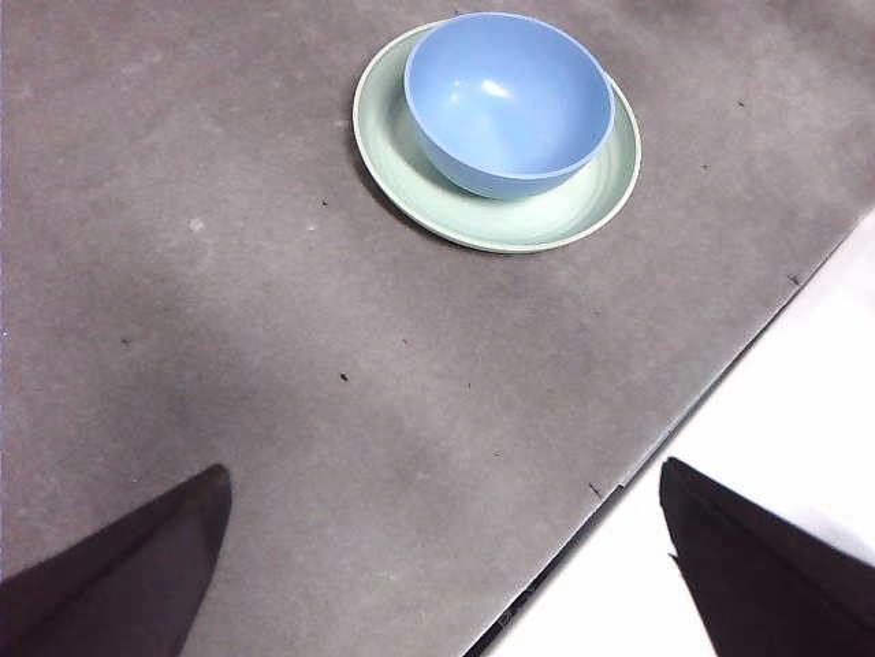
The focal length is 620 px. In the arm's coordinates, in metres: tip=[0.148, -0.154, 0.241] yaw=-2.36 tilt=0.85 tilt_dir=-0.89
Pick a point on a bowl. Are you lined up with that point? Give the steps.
Bowl: at (509, 100)
Spot straight below the gripper: (404, 590)
Gap right in the picture ≈ 0.066 m
Gap up in the picture ≈ 0.326 m
Picture right, in the arm's axes = (cos(yaw), sin(yaw)) = (cos(-2.36), sin(-2.36)) = (-0.710, -0.704)
Picture up, in the arm's axes = (-sin(yaw), cos(yaw)) = (0.704, -0.710)
Move = gap right × picture right + gap up × picture up = 0.066 × (-0.710, -0.704) + 0.326 × (0.704, -0.710) = (0.183, -0.278) m
Target = tip + move = (0.148, -0.154) + (0.183, -0.278) = (0.331, -0.432) m
Distance to move = √(0.183² + (-0.278)²) = 0.333 m
Lined up (within 0.02 m)? 0.333 ≥ 0.02, so no
